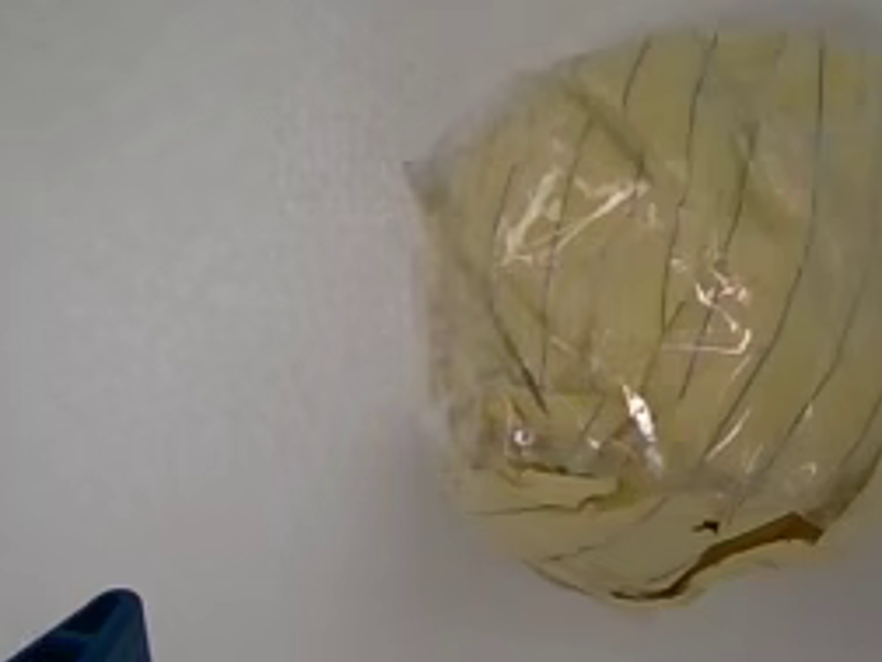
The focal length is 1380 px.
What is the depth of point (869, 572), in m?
0.199
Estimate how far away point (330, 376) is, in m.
0.195
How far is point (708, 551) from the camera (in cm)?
14.6
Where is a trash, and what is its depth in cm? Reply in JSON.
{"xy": [694, 306], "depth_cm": 13.8}
